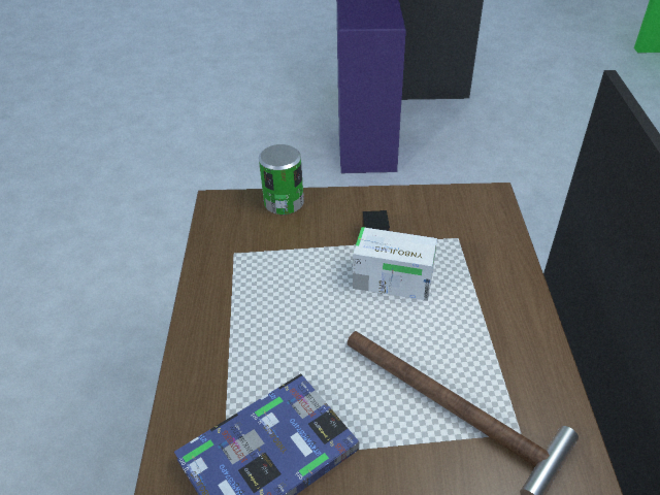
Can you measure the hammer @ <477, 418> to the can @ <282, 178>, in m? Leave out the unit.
0.524

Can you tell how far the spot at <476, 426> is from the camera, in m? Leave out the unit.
0.833

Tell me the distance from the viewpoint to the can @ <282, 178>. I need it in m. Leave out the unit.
1.112

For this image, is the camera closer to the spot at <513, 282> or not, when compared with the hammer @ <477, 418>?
no

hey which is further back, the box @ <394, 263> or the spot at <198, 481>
box @ <394, 263>

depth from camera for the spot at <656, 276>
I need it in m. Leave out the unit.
0.920

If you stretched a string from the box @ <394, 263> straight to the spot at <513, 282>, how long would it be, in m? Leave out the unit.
0.216

